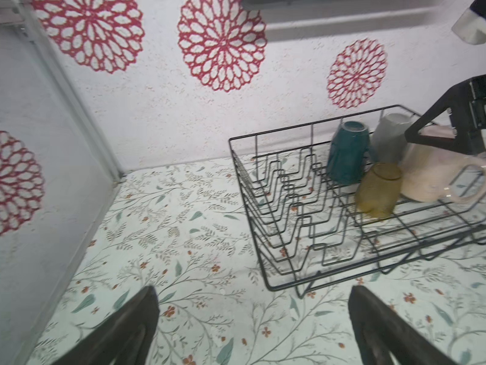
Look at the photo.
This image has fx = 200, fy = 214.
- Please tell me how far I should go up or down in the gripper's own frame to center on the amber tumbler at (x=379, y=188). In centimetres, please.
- down: 8.7 centimetres
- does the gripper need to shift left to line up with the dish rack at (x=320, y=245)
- nope
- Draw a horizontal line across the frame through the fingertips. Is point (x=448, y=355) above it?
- nope
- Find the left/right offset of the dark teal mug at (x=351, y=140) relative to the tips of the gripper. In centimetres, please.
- right: 18.2 centimetres
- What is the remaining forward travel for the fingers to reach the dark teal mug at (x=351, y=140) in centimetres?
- 33.1 centimetres
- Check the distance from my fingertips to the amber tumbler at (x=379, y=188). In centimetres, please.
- 34.5 centimetres
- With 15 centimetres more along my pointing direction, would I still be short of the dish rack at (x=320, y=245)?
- yep
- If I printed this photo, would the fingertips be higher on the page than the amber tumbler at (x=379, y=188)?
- nope
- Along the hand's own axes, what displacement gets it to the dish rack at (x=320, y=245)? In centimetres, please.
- right: 11.2 centimetres, down: 17.9 centimetres, forward: 22.0 centimetres
